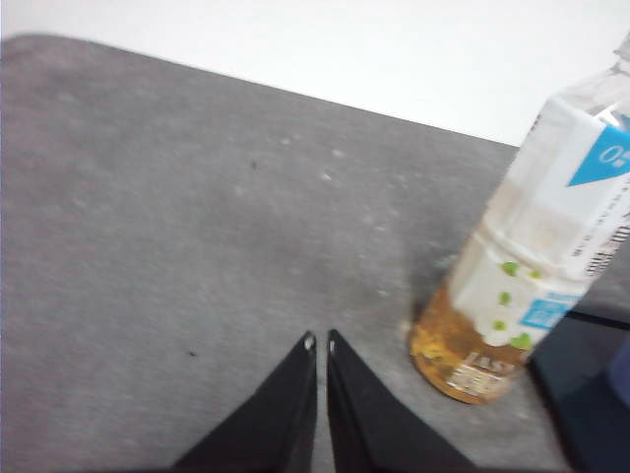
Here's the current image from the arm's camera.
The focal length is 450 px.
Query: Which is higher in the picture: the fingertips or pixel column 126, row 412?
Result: The fingertips
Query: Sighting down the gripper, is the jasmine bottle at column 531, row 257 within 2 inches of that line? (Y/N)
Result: N
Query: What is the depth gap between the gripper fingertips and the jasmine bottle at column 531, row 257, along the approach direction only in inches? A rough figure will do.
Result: Around 4 inches
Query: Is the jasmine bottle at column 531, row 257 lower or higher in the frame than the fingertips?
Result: Higher
